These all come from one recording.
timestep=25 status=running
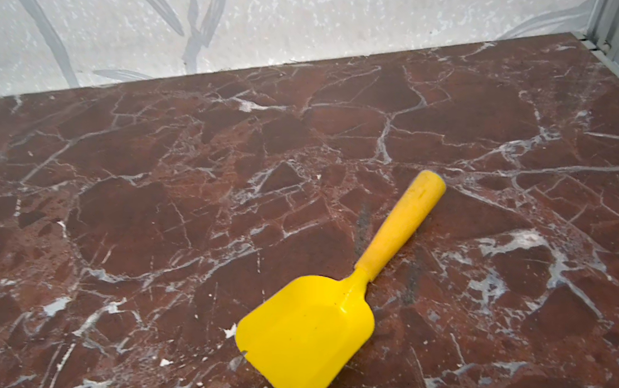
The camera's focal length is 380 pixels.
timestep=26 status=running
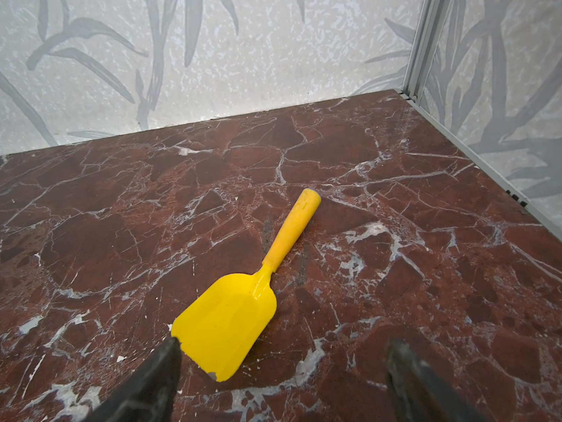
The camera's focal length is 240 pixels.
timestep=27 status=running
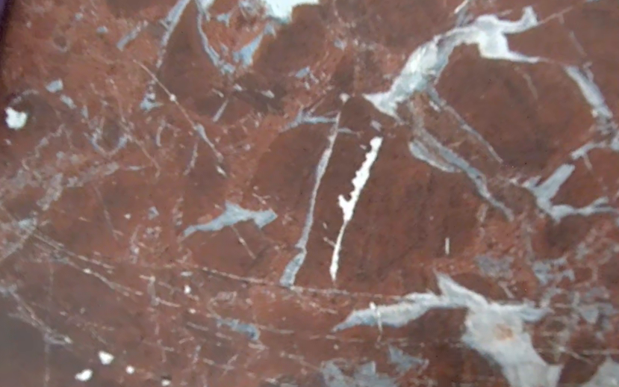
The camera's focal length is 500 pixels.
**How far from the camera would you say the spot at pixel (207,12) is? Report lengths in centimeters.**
14

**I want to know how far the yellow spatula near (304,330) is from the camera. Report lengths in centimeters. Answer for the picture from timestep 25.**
25

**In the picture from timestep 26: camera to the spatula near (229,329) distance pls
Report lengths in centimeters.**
21

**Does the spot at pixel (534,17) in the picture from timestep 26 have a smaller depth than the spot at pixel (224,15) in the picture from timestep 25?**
Yes.

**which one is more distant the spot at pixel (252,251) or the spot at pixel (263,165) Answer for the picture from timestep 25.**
spot at pixel (263,165)

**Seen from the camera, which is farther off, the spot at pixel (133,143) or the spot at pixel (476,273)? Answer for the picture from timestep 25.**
spot at pixel (133,143)

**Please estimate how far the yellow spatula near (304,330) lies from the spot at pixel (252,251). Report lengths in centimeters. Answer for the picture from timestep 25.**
9

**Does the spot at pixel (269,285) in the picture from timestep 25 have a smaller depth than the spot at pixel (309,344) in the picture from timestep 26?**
No.

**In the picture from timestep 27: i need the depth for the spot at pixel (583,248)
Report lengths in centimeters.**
10

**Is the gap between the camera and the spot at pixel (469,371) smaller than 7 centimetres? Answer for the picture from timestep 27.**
No.

